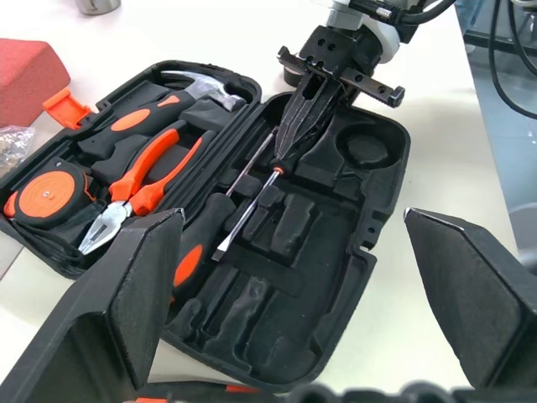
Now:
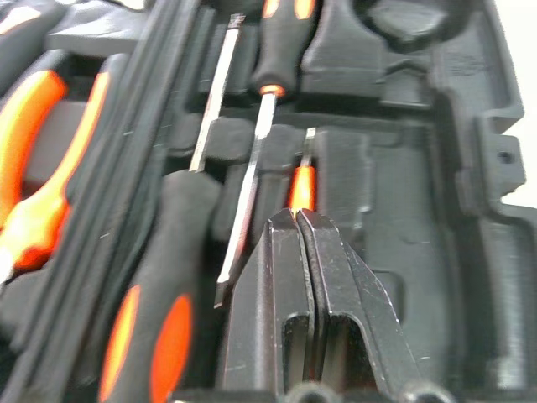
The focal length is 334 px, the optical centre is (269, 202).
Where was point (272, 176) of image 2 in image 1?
[261, 209]
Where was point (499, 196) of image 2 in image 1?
[359, 245]
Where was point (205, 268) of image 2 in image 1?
[215, 239]
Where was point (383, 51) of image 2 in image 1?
[344, 165]
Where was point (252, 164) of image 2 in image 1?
[254, 200]
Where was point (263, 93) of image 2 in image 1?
[273, 170]
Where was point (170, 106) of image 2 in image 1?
[226, 162]
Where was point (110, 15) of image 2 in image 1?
[214, 109]
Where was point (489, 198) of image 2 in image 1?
[354, 245]
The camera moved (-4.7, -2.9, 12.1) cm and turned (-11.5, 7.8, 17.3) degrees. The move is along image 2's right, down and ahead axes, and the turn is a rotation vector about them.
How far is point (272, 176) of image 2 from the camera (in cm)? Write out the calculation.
Match in image 1: (261, 209)
Lens distortion: small
With the camera's turn undone = (261, 209) rotated by (11.5, -7.8, -17.3) degrees = (207, 151)
Shift in x = 207 - 272 = -65 px
Pixels from centre = 207 - 269 = -62 px
Depth = (focal length * move right - pixels from centre * move ahead) / shift = (334 * (-4.7) - (-62) * 12.1) / (-65) = (-1569.8 - (-750.2)) / (-65) = -819.6 / (-65) = 12.6 cm
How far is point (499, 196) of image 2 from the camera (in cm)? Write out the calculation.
Match in image 1: (359, 245)
Lens distortion: small
With the camera's turn undone = (359, 245) rotated by (11.5, -7.8, -17.3) degrees = (311, 157)
Shift in x = 311 - 499 = -188 px
Pixels from centre = 311 - 269 = 42 px
Depth = (focal length * move right - pixels from centre * move ahead) / shift = (334 * (-4.7) - 42 * 12.1) / (-188) = (-1569.8 - 508.2) / (-188) = -2078 / (-188) = 11.1 cm
